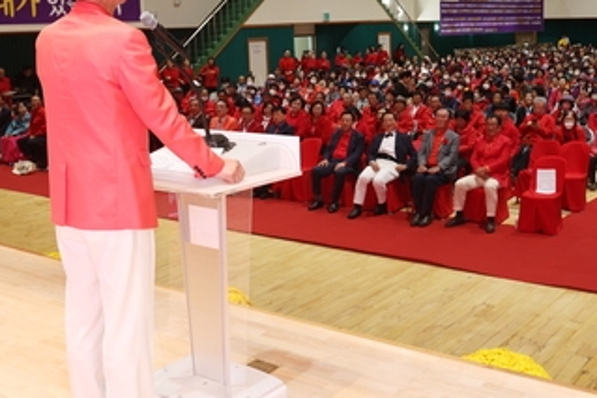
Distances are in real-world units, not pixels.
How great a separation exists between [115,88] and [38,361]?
6.13 ft

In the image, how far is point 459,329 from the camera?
4.94 meters

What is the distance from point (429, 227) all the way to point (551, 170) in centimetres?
130

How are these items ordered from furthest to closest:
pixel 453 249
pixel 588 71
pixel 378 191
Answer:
pixel 588 71
pixel 378 191
pixel 453 249

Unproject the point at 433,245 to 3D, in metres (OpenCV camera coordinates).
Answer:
(1.23, 0.42, 6.81)

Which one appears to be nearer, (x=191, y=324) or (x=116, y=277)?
(x=116, y=277)

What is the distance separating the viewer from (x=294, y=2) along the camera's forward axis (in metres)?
18.6

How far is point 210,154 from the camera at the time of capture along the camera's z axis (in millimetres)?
2463

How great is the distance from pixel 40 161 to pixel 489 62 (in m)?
12.9

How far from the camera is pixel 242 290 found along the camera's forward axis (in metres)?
3.10

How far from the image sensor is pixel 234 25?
17.0m

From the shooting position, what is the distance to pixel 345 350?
3.67 metres

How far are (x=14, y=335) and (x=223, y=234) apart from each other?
6.12 feet

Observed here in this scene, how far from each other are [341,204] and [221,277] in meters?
5.69

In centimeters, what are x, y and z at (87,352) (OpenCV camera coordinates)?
(-70, 51, 261)

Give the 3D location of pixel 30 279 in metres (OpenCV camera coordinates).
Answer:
(-1.70, 0.51, 5.00)

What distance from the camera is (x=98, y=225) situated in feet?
7.97

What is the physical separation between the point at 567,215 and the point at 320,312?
3531 millimetres

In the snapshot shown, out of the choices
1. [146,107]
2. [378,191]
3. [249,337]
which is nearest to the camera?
[146,107]

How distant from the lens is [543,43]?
1129 inches

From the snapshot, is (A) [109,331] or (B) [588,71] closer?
(A) [109,331]

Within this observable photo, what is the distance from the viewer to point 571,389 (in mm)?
3169

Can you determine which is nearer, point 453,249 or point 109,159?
point 109,159
